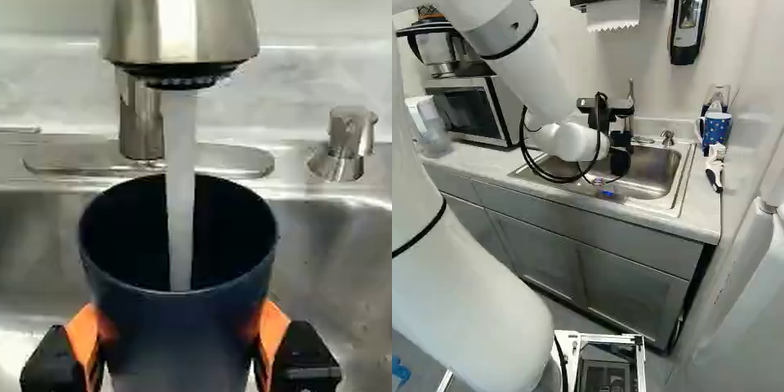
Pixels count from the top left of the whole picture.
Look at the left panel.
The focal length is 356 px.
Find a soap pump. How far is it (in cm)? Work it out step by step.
Position in the image: (342, 146)
Edge pixels: (329, 138), (370, 155)
Apparent span = √((370 - 329)² + (155 - 138)²) = 44 px
True span ≈ 4.1 cm
Depth = focal length × true span / apparent span = 356 × 4.1 / 44 = 33.2 cm
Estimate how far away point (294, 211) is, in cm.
34.4
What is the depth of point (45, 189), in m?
0.35
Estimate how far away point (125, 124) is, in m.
0.33
